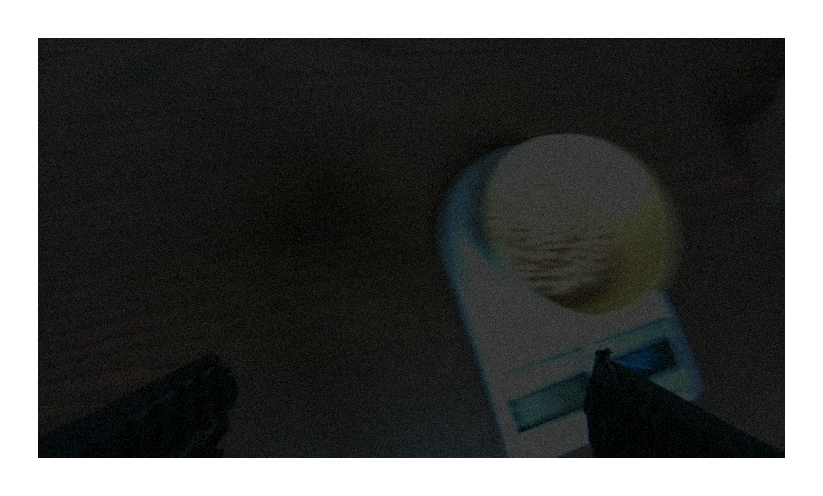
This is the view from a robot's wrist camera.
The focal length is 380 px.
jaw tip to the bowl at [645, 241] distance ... 224 mm
